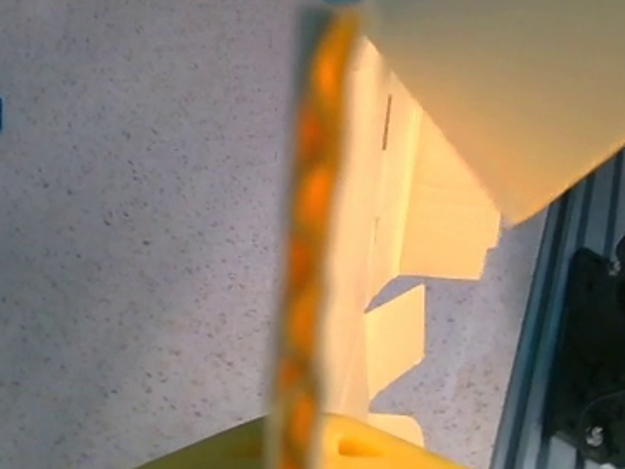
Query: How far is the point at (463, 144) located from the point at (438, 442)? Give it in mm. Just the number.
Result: 433
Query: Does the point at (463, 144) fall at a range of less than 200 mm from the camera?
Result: Yep.
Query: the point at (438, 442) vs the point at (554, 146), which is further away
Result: point at (438, 442)
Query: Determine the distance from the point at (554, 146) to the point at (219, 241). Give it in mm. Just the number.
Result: 448
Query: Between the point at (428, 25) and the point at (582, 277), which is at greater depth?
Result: point at (582, 277)
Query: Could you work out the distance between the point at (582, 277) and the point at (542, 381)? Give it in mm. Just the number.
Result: 117
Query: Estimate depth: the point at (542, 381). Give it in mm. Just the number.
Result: 536
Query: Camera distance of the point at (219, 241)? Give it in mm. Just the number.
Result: 510
